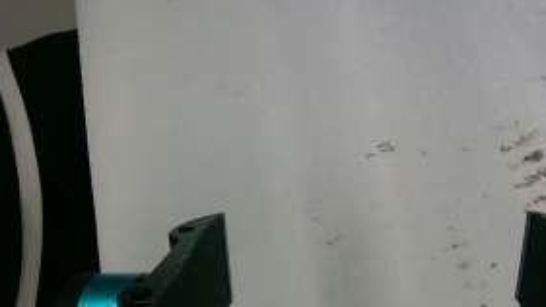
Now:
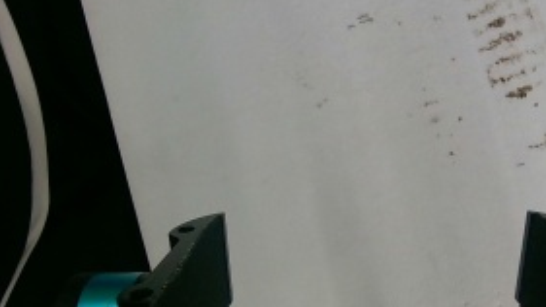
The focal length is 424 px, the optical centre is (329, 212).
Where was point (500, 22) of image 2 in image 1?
[537, 156]
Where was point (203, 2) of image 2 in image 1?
[211, 125]
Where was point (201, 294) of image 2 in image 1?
on the gripper
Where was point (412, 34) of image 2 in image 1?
[438, 165]
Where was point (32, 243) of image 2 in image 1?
out of view
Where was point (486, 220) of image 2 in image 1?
out of view
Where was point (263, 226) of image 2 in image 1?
out of view
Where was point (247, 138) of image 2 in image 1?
[246, 277]
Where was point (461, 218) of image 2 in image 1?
out of view
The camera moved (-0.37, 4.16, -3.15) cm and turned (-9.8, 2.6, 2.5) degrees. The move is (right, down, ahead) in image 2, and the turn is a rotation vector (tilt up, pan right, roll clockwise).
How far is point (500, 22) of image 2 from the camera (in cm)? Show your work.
Same point in image 1: (537, 156)
Lens distortion: small
With the camera's turn undone = (537, 156) rotated by (9.8, -2.6, -2.5) degrees = (517, 73)
Shift in y = 73 − 22 = 51 px
Pixels from centre = 73 − 212 = -139 px
Depth = (focal length × move down − pixels from centre × move ahead) / shift = (424 × 4.16 − (-139) × (-3.15)) / 51 = (1763.84 − 437.85) / 51 = 1325.99 / 51 = 26.0 cm
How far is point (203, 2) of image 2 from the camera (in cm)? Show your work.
Same point in image 1: (211, 125)
Lens distortion: small
With the camera's turn undone = (211, 125) rotated by (9.8, -2.6, -2.5) degrees = (178, 50)
Shift in y = 50 − 2 = 48 px
Pixels from centre = 50 − 212 = -162 px
Depth = (focal length × move down − pixels from centre × move ahead) / shift = (424 × 4.16 − (-162) × (-3.15)) / 48 = (1763.84 − 510.3) / 48 = 1253.54 / 48 = 26.1 cm
